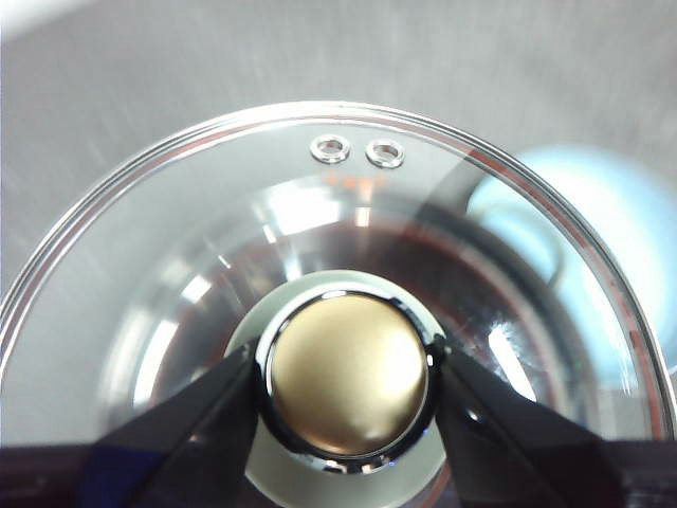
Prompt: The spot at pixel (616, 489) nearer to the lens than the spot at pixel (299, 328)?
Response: yes

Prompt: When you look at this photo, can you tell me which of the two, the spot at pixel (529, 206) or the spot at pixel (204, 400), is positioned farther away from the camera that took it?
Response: spot at pixel (529, 206)

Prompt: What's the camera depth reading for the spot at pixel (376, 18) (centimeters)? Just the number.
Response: 55.6

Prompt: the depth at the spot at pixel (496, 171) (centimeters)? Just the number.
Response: 17.0

